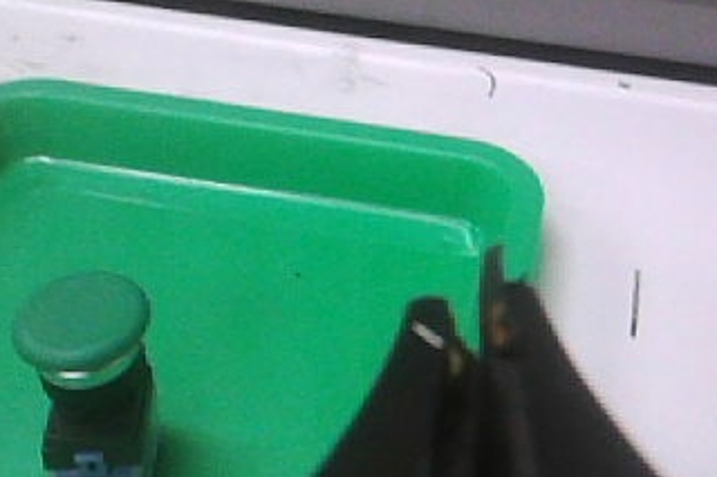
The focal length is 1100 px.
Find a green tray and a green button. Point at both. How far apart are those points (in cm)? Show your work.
Green tray: at (278, 236), depth ≈ 46.3 cm
Green button: at (86, 321), depth ≈ 31.8 cm
Offset across the image ≈ 3.2 cm
Depth offset = 46.3 - 31.8 = 14.5 cm
Straight-line distance = sqrt(offset across the image^2 + depth offset^2) = sqrt(3.2^2 + 14.5^2) = 14.8 cm
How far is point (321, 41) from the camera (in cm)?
59.4
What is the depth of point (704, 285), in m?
0.46
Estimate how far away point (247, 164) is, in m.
0.48
